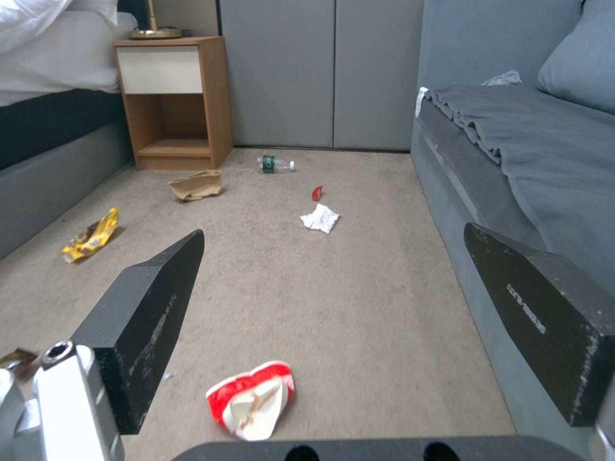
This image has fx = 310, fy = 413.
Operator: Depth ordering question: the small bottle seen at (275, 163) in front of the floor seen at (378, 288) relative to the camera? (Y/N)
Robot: N
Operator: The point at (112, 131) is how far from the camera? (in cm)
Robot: 139 cm
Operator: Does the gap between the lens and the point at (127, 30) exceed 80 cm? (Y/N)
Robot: Y
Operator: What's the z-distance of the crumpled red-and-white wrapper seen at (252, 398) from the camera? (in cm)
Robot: 54 cm
